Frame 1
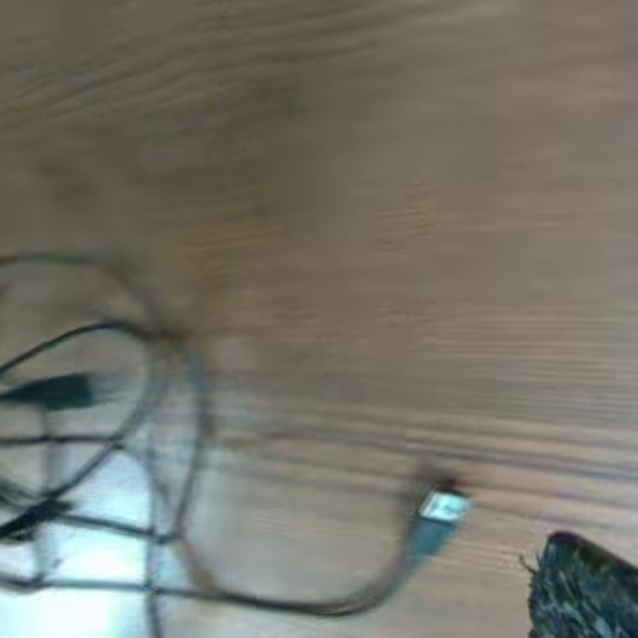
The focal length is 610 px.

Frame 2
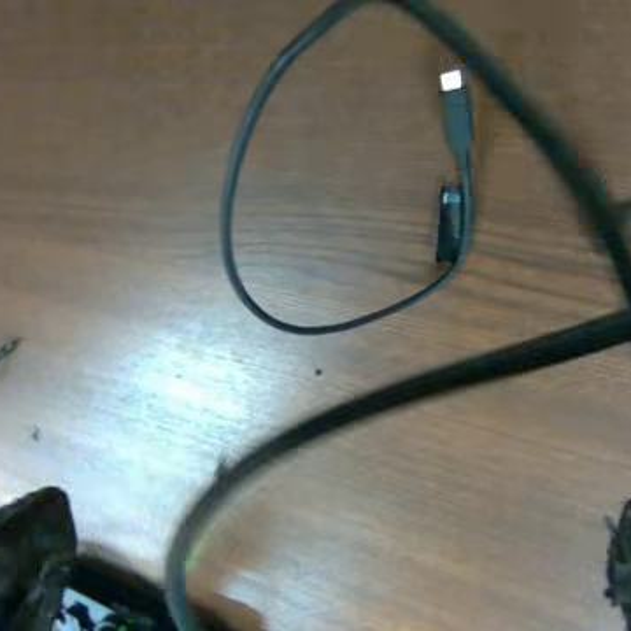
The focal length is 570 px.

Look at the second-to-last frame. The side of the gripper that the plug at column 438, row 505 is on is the right.
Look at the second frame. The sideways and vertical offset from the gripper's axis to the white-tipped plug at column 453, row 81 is 4.3 cm right and 6.1 cm up.
